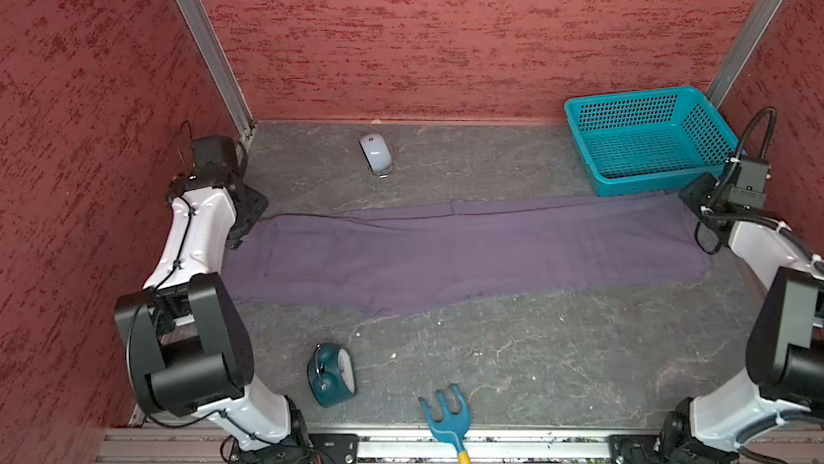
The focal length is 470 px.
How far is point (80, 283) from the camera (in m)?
0.72
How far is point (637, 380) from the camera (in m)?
0.84
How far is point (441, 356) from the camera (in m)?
0.86
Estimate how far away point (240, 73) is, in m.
1.16
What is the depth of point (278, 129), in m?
1.23
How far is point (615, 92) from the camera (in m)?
1.18
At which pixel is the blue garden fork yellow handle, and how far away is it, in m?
(454, 428), 0.766 m
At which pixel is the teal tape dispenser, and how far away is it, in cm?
(332, 378), 76.4 cm
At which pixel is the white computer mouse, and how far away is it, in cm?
(373, 145), 108.0 cm
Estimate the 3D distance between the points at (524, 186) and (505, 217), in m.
0.10
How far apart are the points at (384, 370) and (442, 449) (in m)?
0.16
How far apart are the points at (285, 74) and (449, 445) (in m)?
0.88
